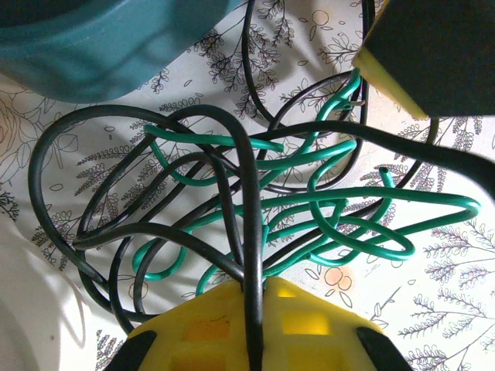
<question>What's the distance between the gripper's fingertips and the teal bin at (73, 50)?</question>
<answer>93 millimeters away.</answer>
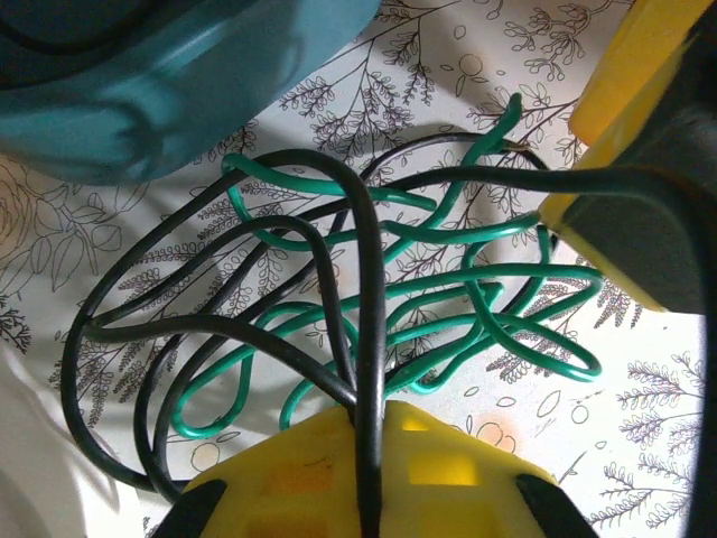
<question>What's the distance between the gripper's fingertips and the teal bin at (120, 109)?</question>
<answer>84 millimeters away.</answer>
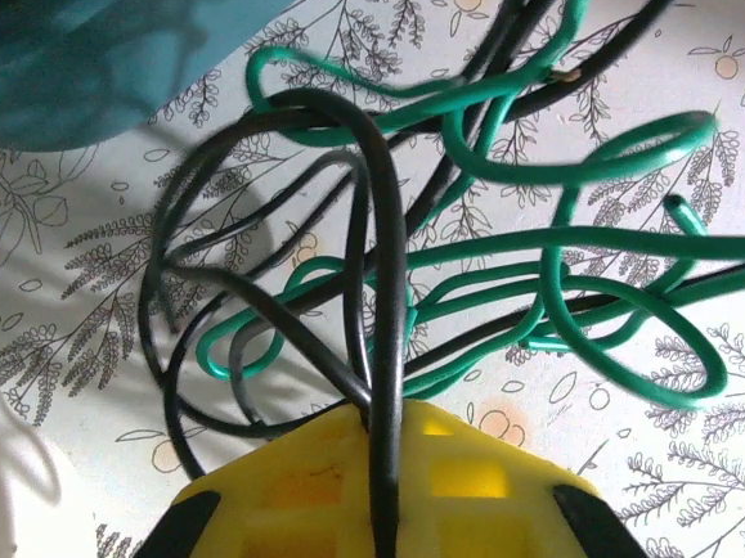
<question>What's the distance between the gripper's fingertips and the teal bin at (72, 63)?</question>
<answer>91 millimeters away.</answer>
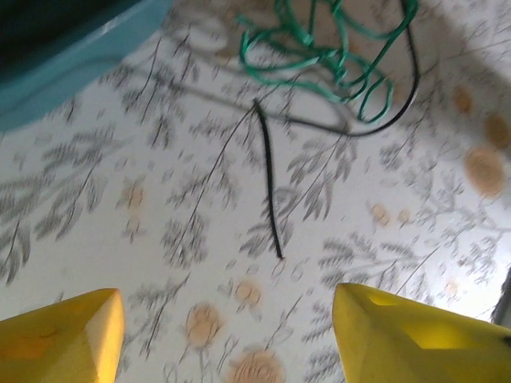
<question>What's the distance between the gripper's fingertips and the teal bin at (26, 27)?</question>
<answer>163 millimeters away.</answer>
